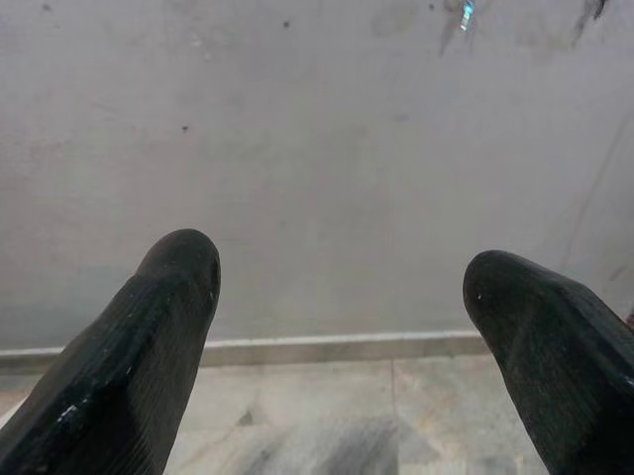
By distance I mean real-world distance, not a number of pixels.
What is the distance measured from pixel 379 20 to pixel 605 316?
0.752 m

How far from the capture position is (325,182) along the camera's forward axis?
0.864 m

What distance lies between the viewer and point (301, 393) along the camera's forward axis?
105.3 centimetres

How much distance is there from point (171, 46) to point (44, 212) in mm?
449

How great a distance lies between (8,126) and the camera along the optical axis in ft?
2.536

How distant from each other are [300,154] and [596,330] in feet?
2.605

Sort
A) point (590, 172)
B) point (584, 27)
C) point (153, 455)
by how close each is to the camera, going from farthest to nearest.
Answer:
point (590, 172), point (584, 27), point (153, 455)

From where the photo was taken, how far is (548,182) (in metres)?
0.910

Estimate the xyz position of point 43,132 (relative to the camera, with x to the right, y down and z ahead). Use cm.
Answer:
(-55.2, -21.0, 78.1)

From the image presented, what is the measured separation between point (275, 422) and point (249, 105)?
2.435 ft

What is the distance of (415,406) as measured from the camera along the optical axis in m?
1.042

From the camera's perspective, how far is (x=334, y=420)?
0.996 m

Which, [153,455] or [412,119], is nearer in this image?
[153,455]

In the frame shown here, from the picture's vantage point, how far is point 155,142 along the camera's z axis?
0.799m

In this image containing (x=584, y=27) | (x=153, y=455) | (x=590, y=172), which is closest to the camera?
(x=153, y=455)

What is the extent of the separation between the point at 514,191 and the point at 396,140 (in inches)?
12.27

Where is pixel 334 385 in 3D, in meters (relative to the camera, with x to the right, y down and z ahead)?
(0.032, 0.397, 1.078)

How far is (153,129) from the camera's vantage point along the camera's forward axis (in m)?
0.788

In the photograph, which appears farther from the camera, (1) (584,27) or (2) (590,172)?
(2) (590,172)

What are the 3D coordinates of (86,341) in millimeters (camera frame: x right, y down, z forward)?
(-36, 16, 60)

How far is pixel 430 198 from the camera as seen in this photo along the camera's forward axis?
90.4 cm

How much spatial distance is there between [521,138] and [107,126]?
2.795ft

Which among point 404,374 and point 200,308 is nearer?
point 200,308
